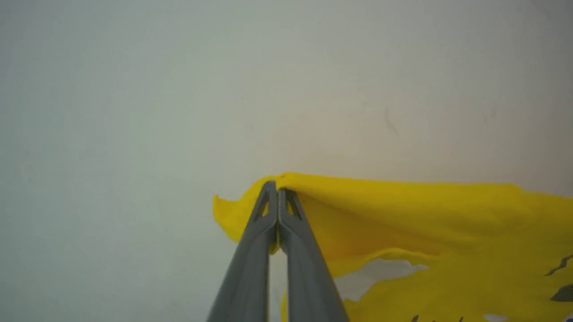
Is distance camera to the point at (254,60) smaller than 12 cm? -> No
Would the point at (317,51) be more than 35 cm from the camera in this shot? -> No
The point at (511,171) from the point at (317,51), distance (centimetres)? Round it. -> 23 cm
please estimate depth for the wall seen at (134,89)
Report lengths in centimetres. Round it. -> 27 cm
So how far away from us is the point at (359,126) in this picture (centimetres)? Round it. -> 24 cm
Along the viewing direction, how far away is the point at (511,171) (centimetres)? Round it. -> 20 cm
